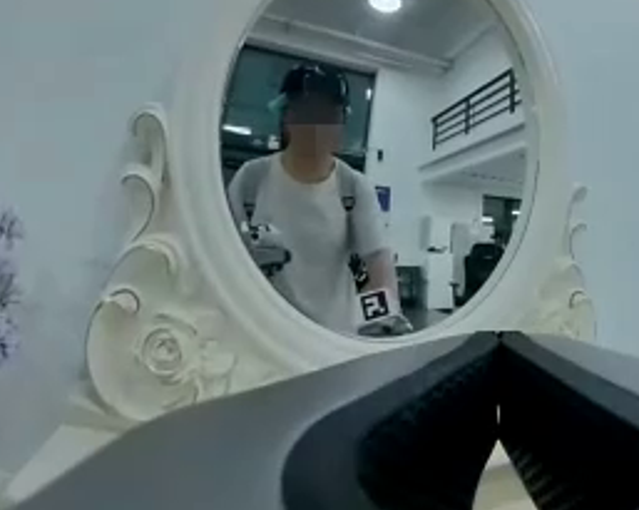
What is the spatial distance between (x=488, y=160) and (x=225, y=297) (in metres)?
0.388

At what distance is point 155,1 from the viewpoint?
15.08 inches

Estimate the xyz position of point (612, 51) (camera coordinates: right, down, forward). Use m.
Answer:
(0.574, -0.403, 0.519)

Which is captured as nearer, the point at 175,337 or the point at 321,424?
the point at 321,424

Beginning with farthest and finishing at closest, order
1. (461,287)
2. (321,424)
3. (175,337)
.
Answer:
(461,287), (175,337), (321,424)

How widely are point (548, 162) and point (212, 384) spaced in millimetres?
533

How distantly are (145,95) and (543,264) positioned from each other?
556mm

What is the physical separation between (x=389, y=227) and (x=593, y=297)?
38.9 centimetres

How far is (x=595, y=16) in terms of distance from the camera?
1.646ft

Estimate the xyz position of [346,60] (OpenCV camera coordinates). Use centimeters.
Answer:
(2.1, -24.7, 45.6)

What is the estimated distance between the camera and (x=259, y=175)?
0.446m

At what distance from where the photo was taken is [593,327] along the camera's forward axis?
544 mm

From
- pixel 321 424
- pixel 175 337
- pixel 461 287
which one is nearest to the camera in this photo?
pixel 321 424

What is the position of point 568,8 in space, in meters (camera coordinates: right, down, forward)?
(0.428, -0.449, 0.479)

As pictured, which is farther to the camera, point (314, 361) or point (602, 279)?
point (602, 279)

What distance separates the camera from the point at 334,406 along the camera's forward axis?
8.2 cm

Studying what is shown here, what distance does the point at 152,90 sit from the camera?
15.35 inches

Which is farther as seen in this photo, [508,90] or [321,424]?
[508,90]

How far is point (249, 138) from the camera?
0.440 meters

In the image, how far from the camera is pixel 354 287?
47.5 centimetres

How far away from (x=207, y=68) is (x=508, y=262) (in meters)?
0.455

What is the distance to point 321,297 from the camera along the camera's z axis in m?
0.459

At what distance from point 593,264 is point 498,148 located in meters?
0.276
